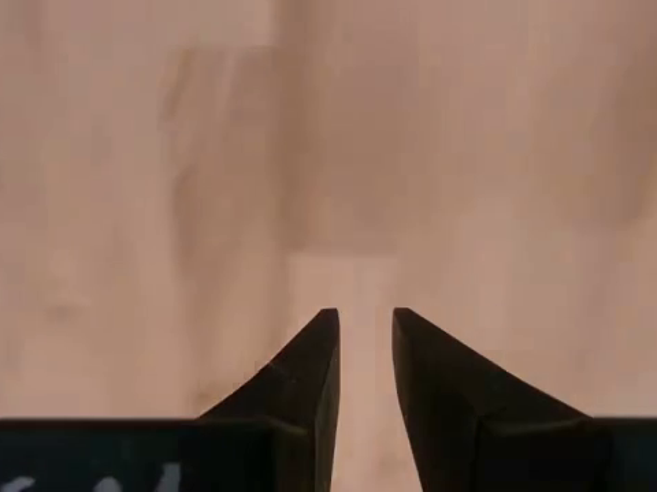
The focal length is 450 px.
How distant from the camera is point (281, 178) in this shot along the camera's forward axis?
177 millimetres

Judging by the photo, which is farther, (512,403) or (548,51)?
(548,51)

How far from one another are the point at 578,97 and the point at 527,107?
0.017 metres

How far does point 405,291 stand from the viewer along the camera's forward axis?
0.187 meters

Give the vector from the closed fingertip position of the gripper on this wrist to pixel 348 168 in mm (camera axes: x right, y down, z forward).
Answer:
(-3, -49, 63)

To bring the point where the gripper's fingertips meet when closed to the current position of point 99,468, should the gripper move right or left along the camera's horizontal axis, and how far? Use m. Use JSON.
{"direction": "left", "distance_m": 0.029}

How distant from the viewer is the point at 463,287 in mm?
182

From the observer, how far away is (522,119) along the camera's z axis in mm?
156

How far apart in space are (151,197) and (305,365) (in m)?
0.143

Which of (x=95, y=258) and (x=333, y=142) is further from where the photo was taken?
(x=95, y=258)

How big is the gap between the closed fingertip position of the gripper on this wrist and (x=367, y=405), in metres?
0.122

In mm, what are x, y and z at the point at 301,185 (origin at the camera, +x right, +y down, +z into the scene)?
(-11, -24, 177)

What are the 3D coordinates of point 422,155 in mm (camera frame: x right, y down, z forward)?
(35, -34, 165)

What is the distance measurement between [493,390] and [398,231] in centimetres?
11.5

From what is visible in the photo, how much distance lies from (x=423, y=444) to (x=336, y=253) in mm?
105

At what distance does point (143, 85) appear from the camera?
17.2 centimetres

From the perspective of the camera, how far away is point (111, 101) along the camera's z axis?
6.96 inches

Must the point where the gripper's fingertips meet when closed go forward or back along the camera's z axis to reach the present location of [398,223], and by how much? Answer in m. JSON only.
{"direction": "forward", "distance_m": 0.067}

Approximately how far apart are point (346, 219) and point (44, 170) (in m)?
0.135

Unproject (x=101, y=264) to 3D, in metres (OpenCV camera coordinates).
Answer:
(-0.107, 0.009, 0.209)

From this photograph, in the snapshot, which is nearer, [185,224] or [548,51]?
[548,51]

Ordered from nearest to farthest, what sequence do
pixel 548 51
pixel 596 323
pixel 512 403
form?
pixel 512 403
pixel 548 51
pixel 596 323

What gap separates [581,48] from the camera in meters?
0.145

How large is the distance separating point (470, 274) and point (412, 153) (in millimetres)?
55

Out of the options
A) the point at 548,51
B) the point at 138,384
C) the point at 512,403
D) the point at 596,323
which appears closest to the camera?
the point at 512,403

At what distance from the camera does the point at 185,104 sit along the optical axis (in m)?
0.172

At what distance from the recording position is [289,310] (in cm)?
20.2
